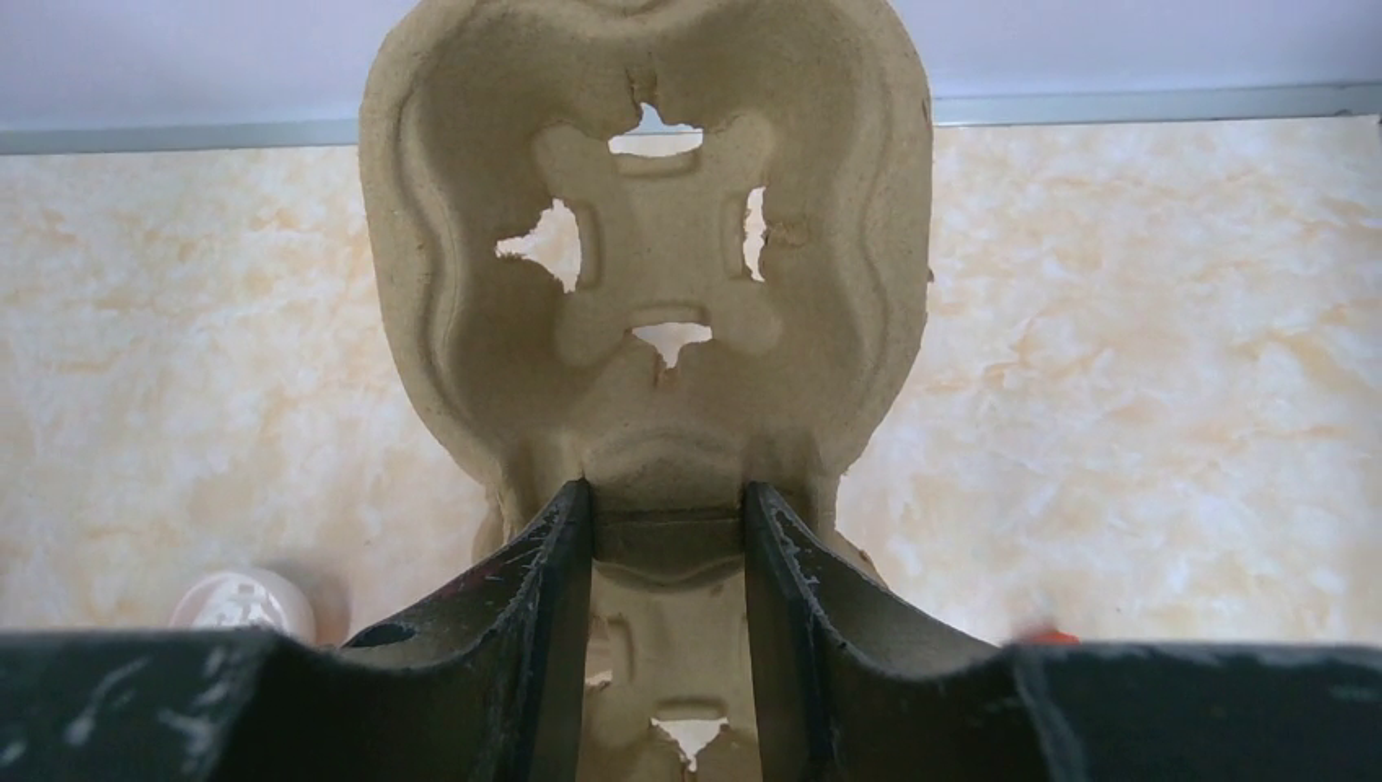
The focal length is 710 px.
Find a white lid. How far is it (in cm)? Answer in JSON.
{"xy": [246, 595], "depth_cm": 45.3}
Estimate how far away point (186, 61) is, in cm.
51.3
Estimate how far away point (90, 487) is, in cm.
51.3
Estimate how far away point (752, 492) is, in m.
0.133
